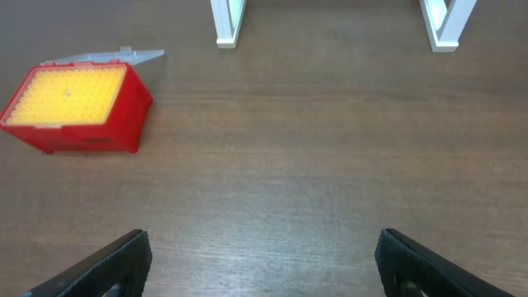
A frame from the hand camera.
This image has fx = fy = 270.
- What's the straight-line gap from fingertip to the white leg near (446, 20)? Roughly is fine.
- 354 millimetres
